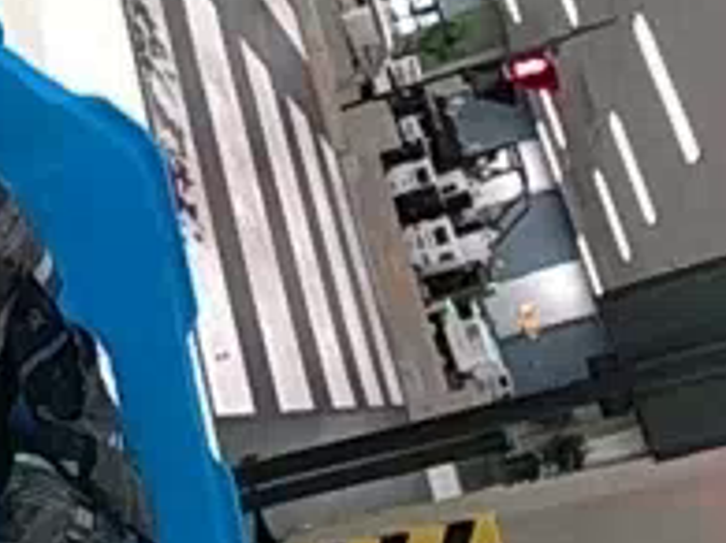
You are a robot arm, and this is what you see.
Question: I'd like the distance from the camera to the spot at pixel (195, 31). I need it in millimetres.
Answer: The range from the camera to the spot at pixel (195, 31) is 3786 millimetres.

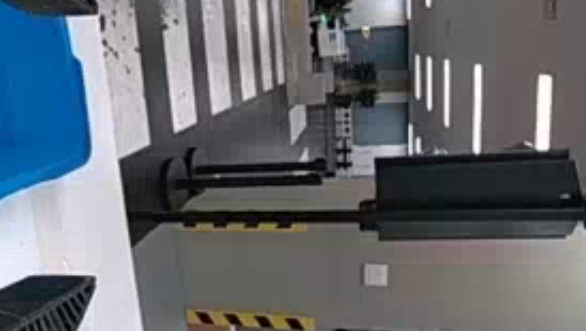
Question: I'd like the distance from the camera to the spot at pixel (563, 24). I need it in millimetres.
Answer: The range from the camera to the spot at pixel (563, 24) is 3710 millimetres.

